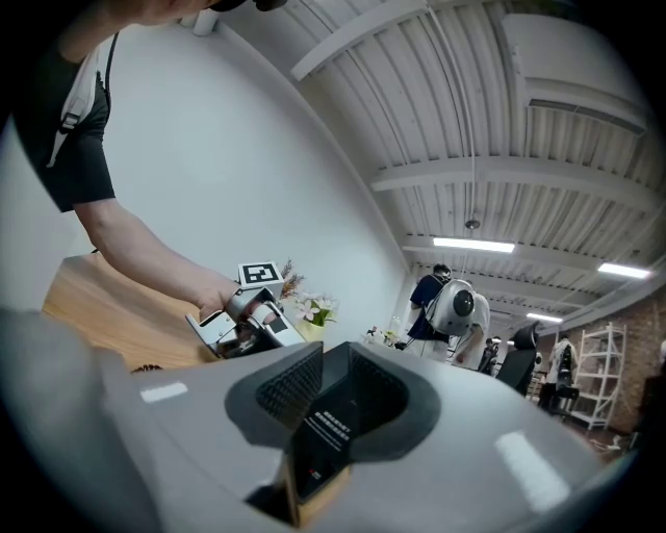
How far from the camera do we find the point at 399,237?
3.158m

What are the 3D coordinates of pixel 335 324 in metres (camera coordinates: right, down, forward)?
(0.022, 0.881, 2.226)

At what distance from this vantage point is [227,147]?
951 mm

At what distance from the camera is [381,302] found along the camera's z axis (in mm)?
3175

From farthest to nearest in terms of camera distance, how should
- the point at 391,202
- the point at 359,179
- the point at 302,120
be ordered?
the point at 391,202, the point at 359,179, the point at 302,120

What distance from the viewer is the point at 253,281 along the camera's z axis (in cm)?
22.3

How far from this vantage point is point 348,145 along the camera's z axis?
5.633ft

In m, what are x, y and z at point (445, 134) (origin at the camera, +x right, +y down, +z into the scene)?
(1.263, -1.465, 1.245)

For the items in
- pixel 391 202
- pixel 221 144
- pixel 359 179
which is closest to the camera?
pixel 221 144

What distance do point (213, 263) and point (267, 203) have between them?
69.5 centimetres

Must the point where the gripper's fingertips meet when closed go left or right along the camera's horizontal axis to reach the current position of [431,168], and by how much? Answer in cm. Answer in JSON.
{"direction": "right", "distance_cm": 120.0}

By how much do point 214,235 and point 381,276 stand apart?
2720 millimetres

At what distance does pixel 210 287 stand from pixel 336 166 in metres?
2.068

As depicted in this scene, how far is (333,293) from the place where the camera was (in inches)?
82.39

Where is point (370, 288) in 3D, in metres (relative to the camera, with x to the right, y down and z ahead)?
(0.665, 0.442, 2.772)

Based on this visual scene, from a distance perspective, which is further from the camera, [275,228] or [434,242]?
[434,242]

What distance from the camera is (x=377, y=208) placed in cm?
241.8

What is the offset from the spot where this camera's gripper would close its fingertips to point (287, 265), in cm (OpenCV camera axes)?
(-23.3, -4.5, 68.9)

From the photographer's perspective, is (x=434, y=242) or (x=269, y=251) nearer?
(x=269, y=251)

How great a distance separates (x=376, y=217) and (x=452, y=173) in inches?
53.38

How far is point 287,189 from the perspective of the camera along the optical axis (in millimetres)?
1418

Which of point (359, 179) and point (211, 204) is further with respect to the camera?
point (359, 179)

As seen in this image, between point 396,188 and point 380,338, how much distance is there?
2.288 m

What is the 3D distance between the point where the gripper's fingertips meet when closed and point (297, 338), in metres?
0.104

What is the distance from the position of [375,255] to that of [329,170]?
158.6cm

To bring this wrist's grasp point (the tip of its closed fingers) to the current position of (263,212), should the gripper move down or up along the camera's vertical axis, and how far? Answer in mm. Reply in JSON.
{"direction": "up", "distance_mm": 512}

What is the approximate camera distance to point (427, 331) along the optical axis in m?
1.102
